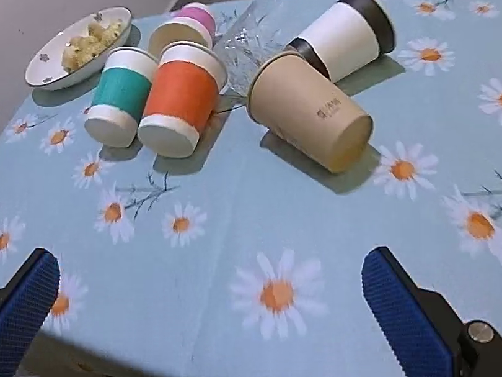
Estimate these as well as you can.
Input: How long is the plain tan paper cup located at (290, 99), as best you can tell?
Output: 103mm
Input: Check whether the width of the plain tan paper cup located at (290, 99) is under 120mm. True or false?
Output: True
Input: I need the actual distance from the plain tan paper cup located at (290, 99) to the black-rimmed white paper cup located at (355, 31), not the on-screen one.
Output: 102mm
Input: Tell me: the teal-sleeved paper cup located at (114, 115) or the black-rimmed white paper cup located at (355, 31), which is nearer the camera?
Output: The black-rimmed white paper cup
